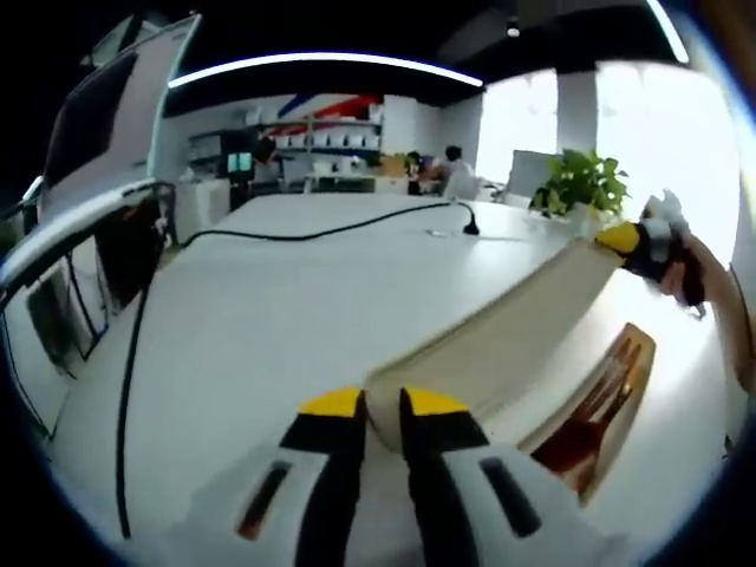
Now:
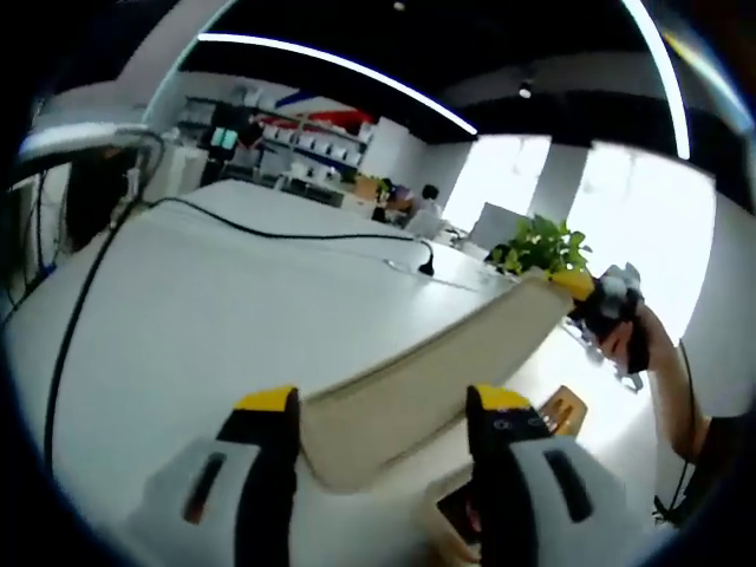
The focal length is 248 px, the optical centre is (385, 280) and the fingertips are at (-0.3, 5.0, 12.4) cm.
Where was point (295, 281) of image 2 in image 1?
[342, 275]
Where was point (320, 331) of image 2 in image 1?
[376, 315]
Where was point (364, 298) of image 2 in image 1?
[415, 273]
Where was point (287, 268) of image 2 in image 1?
[331, 264]
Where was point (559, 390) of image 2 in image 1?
[625, 328]
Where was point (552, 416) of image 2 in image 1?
[621, 358]
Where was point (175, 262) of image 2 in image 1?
[219, 290]
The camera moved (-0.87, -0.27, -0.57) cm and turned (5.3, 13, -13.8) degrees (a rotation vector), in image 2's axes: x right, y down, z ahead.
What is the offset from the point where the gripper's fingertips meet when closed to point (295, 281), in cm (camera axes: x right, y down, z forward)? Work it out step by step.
Match in image 1: (342, 275)
Lens distortion: too large to triangulate
Depth by eye: about 25.6 cm
Right of the camera: about -9.7 cm
Down from the camera: about 0.2 cm
From the fingertips = (right, down, depth) - fingertips = (-9.7, 0.2, 25.6) - (-0.3, 5.0, 12.4) = (-9.4, -4.8, 13.2) cm
Is that point where the fingertips would close? no
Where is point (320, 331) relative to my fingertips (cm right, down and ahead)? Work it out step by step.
Match in image 1: (376, 315)
Lens distortion: too large to triangulate
Depth by eye: about 19.5 cm
Right of the camera: about -5.3 cm
Down from the camera: about 4.2 cm
From the fingertips = (right, down, depth) - fingertips = (-5.3, 4.2, 19.5) - (-0.3, 5.0, 12.4) = (-5.0, -0.8, 7.1) cm
Is that point where the fingertips would close? no
